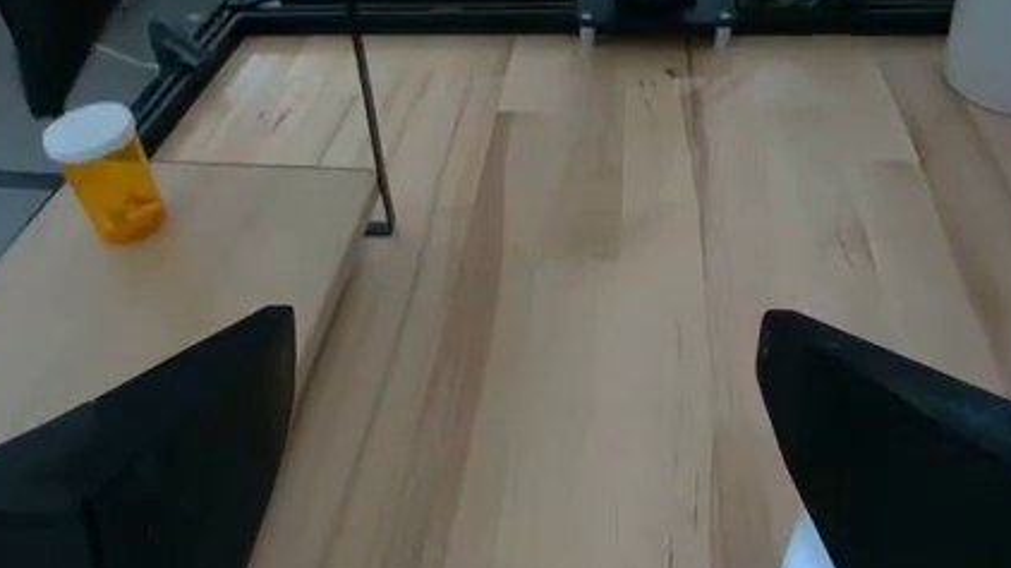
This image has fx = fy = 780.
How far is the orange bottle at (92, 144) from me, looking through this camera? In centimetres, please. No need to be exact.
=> The orange bottle at (92, 144) has a depth from the camera of 38 cm.
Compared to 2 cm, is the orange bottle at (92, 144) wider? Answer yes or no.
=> yes
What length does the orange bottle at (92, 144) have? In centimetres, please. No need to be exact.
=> In real life, the orange bottle at (92, 144) is about 7 cm long.
